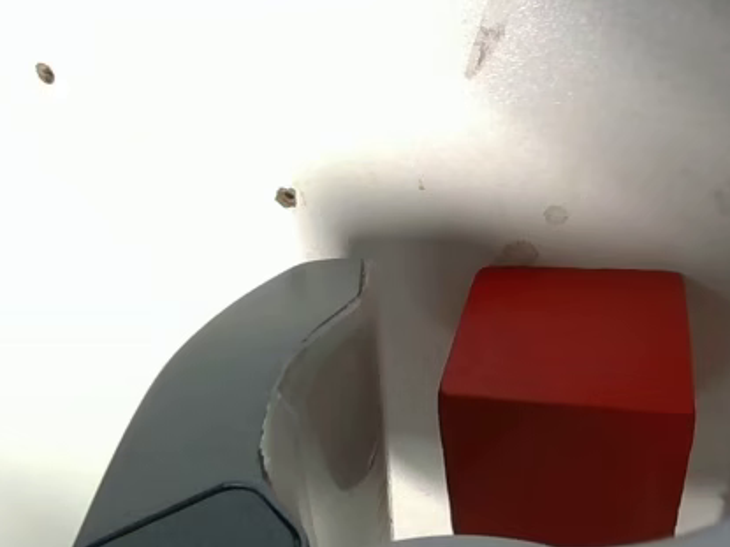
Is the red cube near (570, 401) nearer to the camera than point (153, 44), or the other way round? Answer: the red cube near (570, 401)
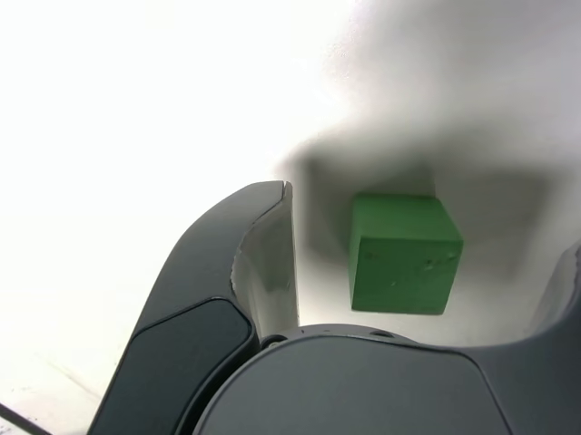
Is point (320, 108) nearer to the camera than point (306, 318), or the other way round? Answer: point (320, 108)
